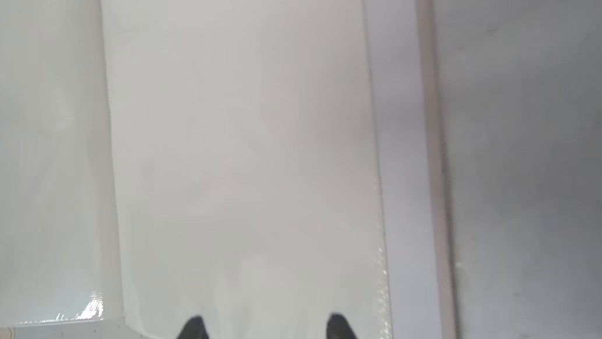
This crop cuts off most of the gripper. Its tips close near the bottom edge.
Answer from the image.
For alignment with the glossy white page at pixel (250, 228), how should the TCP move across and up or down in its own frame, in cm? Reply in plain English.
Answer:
Go 0.7 centimetres to the left and 3.0 centimetres down.
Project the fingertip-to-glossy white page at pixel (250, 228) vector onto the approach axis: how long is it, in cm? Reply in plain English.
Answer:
Still 7.0 centimetres.
